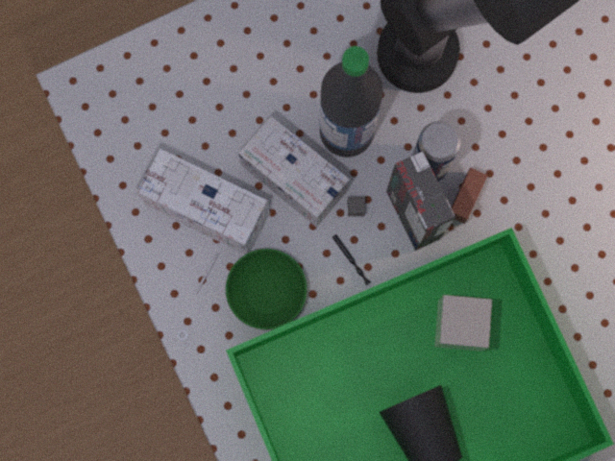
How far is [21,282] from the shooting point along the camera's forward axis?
225.9 cm

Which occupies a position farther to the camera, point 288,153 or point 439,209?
point 288,153

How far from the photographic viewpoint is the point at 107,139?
155.3 cm

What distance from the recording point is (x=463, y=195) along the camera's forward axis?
1506 mm

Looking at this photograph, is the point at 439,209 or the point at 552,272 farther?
the point at 552,272

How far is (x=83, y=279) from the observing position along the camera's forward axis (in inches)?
88.96

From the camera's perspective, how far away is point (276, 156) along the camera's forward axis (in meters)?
1.474

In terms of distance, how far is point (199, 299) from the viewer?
1513mm

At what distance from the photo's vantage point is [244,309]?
149.8 cm

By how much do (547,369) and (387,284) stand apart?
0.249m

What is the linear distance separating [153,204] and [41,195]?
87.8cm

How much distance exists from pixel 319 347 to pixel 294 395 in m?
0.071

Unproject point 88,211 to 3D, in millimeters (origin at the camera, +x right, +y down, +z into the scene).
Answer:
(-443, -38, 2284)

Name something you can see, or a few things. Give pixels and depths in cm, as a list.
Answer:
- bottle (350, 104): 134.0 cm

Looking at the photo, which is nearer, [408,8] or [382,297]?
[408,8]

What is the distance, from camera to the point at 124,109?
156.1 centimetres

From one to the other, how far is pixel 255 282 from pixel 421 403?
11.05 inches

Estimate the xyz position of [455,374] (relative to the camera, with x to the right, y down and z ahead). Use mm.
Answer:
(197, 190, 1491)
